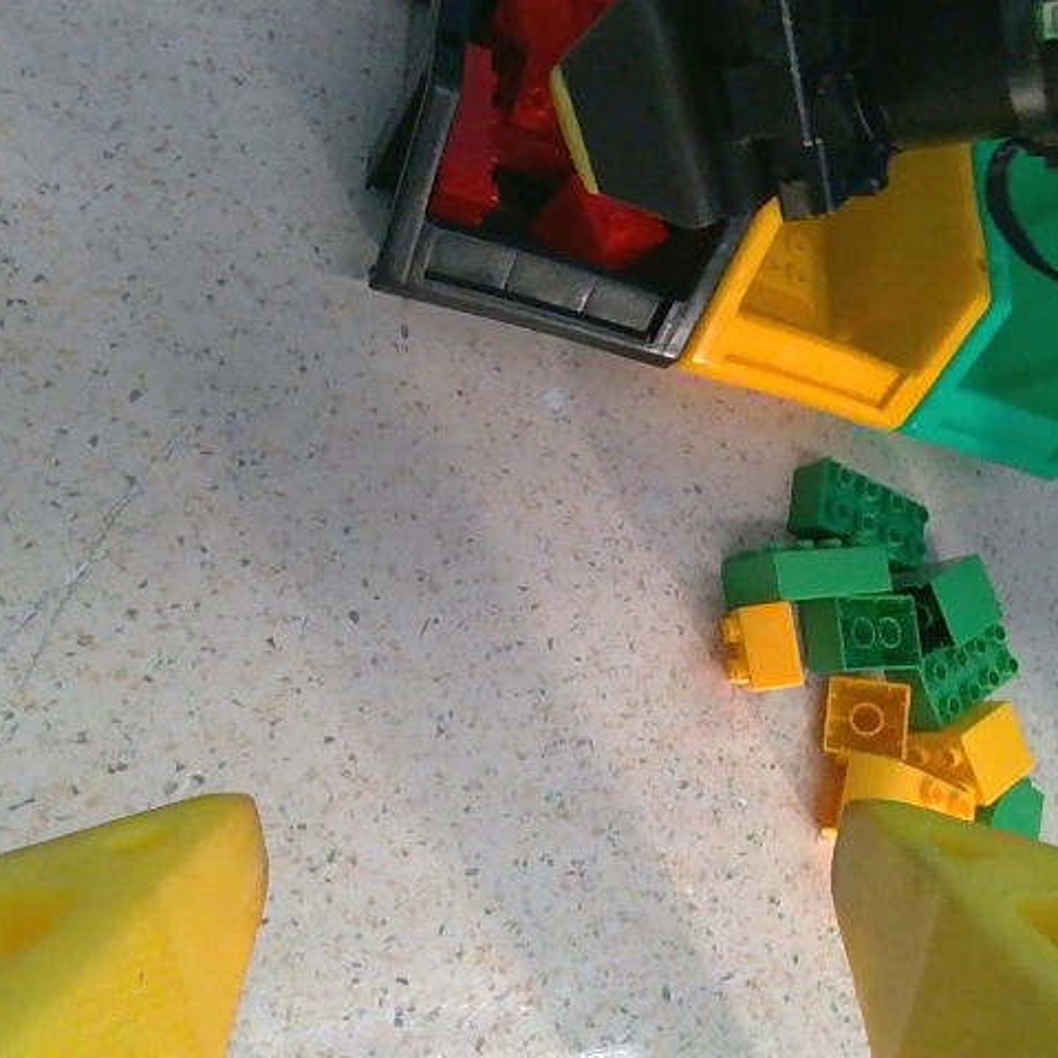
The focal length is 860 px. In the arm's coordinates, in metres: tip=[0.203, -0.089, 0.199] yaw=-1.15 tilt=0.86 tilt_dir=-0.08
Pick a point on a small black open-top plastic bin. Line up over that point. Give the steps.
Small black open-top plastic bin: at (640, 314)
Where the gripper would land: (240, 780)
Gap right in the picture ≈ 0.119 m
Gap up in the picture ≈ 0.165 m
Picture right, in the arm's axes = (cos(yaw), sin(yaw)) = (cos(-1.15), sin(-1.15)) = (0.408, -0.913)
Picture up, in the arm's axes = (-sin(yaw), cos(yaw)) = (0.913, 0.408)
Move = gap right * picture right + gap up * picture up = 0.119 * (0.408, -0.913) + 0.165 * (0.913, 0.408) = (0.199, -0.041) m
New position = tip + move = (0.203, -0.089) + (0.199, -0.041) = (0.402, -0.130) m
Length of the move = sqrt(0.199^2 + (-0.041)^2) = 0.203 m
Already lined up (within 0.02 m)? 0.203 >= 0.02, so no
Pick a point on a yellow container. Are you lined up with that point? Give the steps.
Yellow container: at (840, 309)
Where the gripper would land: (240, 780)
Gap right in the picture ≈ 0.255 m
Gap up in the picture ≈ 0.216 m
Picture right, in the arm's axes = (cos(yaw), sin(yaw)) = (cos(-1.15), sin(-1.15)) = (0.408, -0.913)
Picture up, in the arm's axes = (-sin(yaw), cos(yaw)) = (0.913, 0.408)
Move = gap right * picture right + gap up * picture up = 0.255 * (0.408, -0.913) + 0.216 * (0.913, 0.408) = (0.301, -0.145) m
New position = tip + move = (0.203, -0.089) + (0.301, -0.145) = (0.504, -0.234) m
Length of the move = sqrt(0.301^2 + (-0.145)^2) = 0.334 m
Lined up (within 0.02 m)? 0.334 >= 0.02, so no
